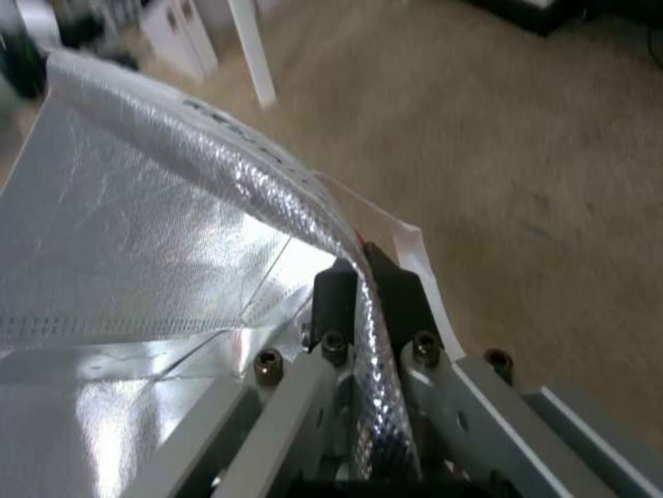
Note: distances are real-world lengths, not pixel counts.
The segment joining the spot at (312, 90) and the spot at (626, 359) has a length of 0.822 m.
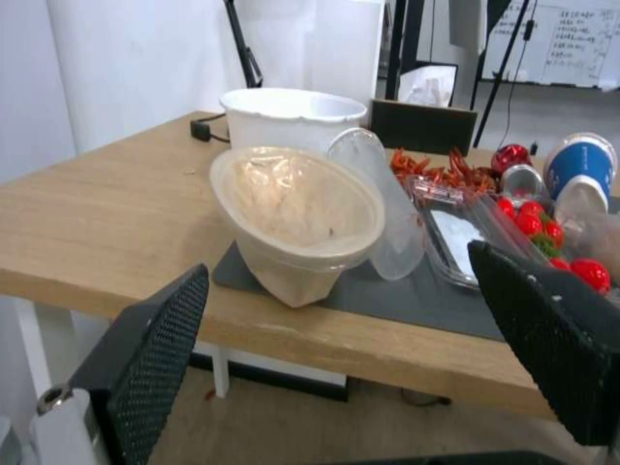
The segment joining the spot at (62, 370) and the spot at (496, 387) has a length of 0.539 m.
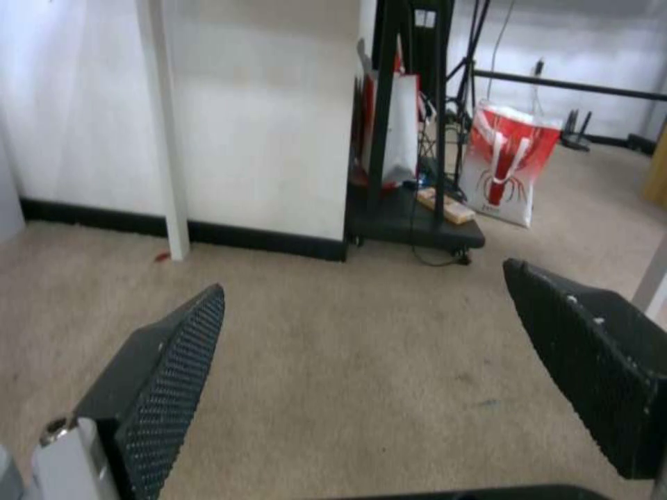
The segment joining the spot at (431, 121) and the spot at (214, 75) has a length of 0.786 m.
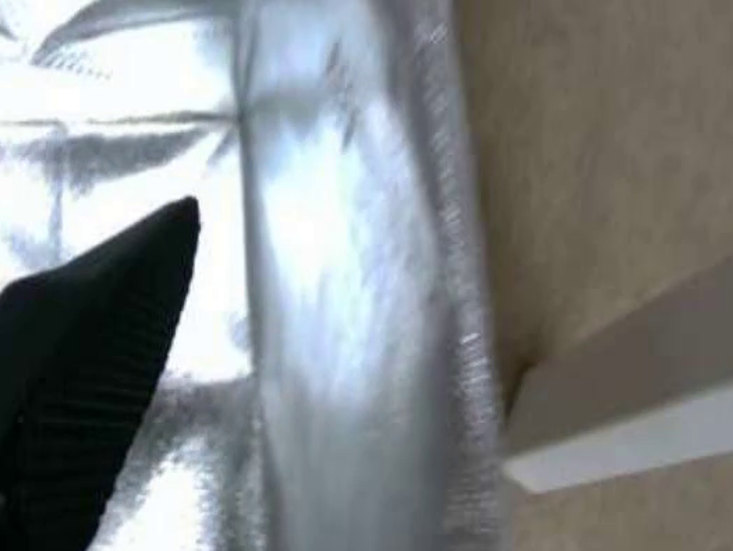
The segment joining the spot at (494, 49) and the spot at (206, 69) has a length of 0.185 m.
